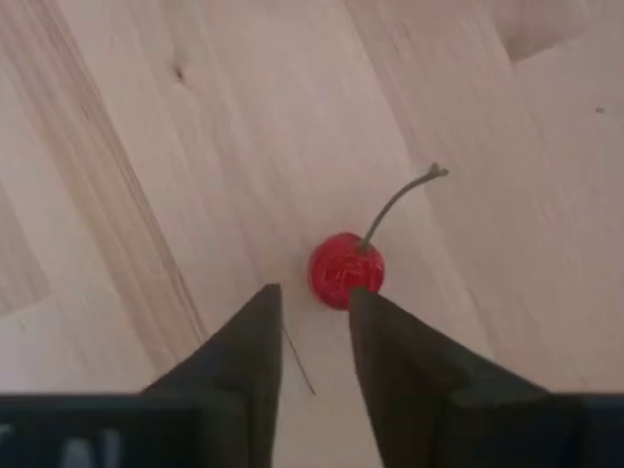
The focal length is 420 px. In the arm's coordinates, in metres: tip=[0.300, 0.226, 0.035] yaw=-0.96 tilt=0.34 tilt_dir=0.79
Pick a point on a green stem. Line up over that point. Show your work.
Green stem: at (437, 170)
Going straight down, the gripper lands at: (321, 282)
Offset right in the image ≈ 0.043 m
Offset up in the image ≈ 0.040 m
Image right, in the arm's axes = (cos(yaw), sin(yaw)) = (cos(-0.96), sin(-0.96)) = (0.574, -0.819)
Image up, in the arm's axes = (-sin(yaw), cos(yaw)) = (0.819, 0.574)
Move = offset right × image right + offset up × image up = 0.043 × (0.574, -0.819) + 0.040 × (0.819, 0.574) = (0.057, -0.012) m
Target = tip + move = (0.300, 0.226) + (0.057, -0.012) = (0.357, 0.214) m
Length of the move = √(0.057² + (-0.012)²) = 0.058 m
Lined up before the move (within 0.02 m)? 0.058 ≥ 0.02, so no
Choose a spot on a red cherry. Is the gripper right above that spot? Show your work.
Red cherry: at (345, 265)
Going straight down, the gripper lands at: (321, 282)
Offset right in the image ≈ 0.008 m
Offset up in the image ≈ 0.006 m
Image right, in the arm's axes = (cos(yaw), sin(yaw)) = (cos(-0.96), sin(-0.96)) = (0.574, -0.819)
Image up, in the arm's axes = (-sin(yaw), cos(yaw)) = (0.819, 0.574)
Move = offset right × image right + offset up × image up = 0.008 × (0.574, -0.819) + 0.006 × (0.819, 0.574) = (0.010, -0.003) m
Target = tip + move = (0.300, 0.226) + (0.010, -0.003) = (0.310, 0.223) m
Length of the move = √(0.010² + (-0.003)²) = 0.010 m
Lined up (within 0.02 m)? 0.010 < 0.02, so yes
